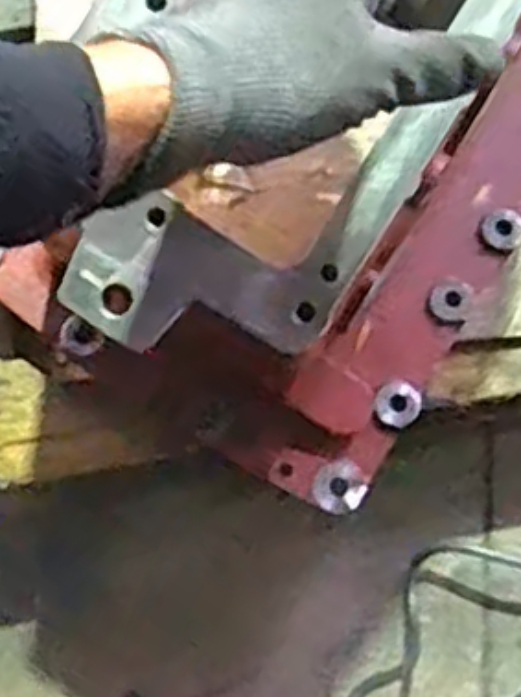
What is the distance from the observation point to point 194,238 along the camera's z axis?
1.540 ft

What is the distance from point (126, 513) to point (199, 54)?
457mm

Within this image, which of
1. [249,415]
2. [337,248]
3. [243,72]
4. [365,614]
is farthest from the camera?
[365,614]

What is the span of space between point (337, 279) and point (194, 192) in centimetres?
22.4

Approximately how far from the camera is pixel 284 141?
352 millimetres

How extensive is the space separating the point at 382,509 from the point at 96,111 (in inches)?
18.70

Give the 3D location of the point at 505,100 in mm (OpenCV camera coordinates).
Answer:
(152, -153, 650)

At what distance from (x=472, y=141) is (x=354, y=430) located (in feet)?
0.628

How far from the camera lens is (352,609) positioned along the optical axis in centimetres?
72.6

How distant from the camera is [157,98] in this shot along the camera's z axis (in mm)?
321

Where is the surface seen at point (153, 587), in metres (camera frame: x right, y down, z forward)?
(-0.070, 0.155, 0.733)

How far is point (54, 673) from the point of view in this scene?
28.72 inches

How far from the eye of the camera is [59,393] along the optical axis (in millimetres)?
644

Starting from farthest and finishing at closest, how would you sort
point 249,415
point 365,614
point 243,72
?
point 365,614 → point 249,415 → point 243,72

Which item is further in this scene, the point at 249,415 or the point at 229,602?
the point at 229,602

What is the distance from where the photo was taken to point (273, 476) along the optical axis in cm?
61.6

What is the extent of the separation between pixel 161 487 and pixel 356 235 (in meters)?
0.328

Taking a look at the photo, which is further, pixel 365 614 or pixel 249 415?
pixel 365 614

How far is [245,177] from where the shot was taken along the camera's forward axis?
666 mm

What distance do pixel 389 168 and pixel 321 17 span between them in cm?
11.1

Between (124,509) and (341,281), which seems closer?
(341,281)

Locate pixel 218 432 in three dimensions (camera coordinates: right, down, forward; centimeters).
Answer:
(-2.5, 4.9, 64.8)

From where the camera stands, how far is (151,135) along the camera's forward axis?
0.327 m
